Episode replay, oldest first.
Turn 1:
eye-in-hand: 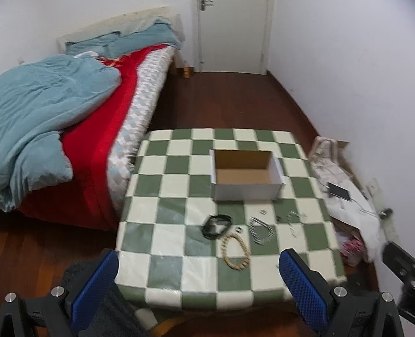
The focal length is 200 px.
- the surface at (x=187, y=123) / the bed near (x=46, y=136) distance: 109 cm
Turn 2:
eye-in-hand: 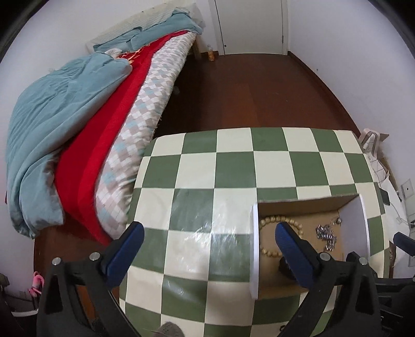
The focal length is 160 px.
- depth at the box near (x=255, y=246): 16 cm
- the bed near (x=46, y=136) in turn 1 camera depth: 50 cm
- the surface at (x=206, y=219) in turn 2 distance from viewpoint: 26 cm
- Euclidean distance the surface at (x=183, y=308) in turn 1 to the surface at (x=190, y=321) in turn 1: 42 cm
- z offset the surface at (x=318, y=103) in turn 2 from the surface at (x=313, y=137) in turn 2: 66 cm
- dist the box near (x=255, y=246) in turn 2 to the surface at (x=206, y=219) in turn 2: 11 cm
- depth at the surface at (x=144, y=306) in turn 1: 33 cm
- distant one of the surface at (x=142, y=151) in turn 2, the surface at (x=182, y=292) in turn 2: the surface at (x=142, y=151) in turn 2
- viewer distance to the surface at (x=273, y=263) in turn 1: 39 cm
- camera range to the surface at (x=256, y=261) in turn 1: 39 cm
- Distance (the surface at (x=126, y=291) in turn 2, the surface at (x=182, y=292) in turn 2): 11 cm
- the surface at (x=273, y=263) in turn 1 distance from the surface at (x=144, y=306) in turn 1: 31 cm
